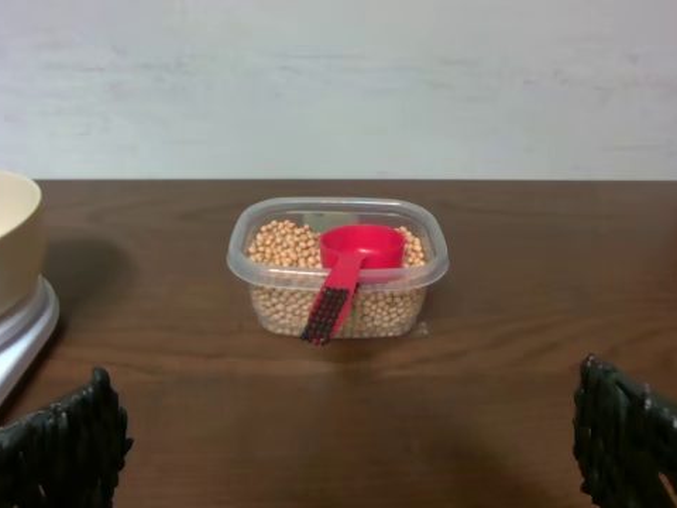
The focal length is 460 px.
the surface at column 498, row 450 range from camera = 269 millimeters
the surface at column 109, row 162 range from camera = 584 millimeters
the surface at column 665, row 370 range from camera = 330 millimeters
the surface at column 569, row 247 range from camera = 478 millimeters
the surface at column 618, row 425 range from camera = 76 millimeters
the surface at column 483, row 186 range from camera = 607 millimeters
